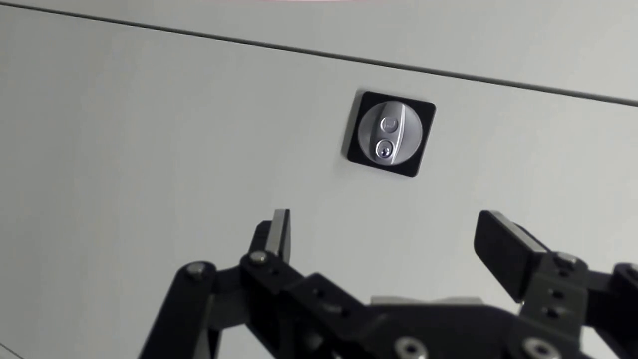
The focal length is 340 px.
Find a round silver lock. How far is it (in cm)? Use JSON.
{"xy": [391, 127], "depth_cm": 39.1}
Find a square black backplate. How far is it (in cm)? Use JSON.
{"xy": [406, 168], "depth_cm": 39.7}
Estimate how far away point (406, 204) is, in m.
0.405
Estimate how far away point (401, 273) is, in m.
0.410
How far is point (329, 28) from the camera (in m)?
0.435
